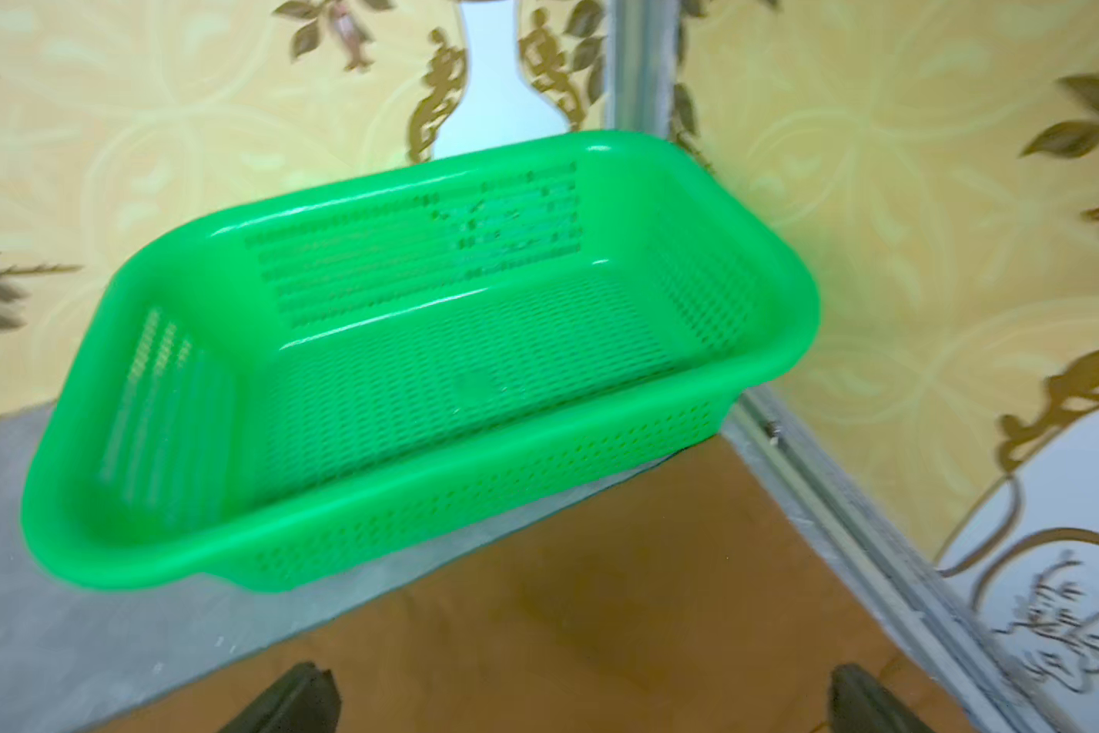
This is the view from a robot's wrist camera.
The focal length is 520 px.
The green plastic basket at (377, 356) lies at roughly 15.8 inches from the camera.
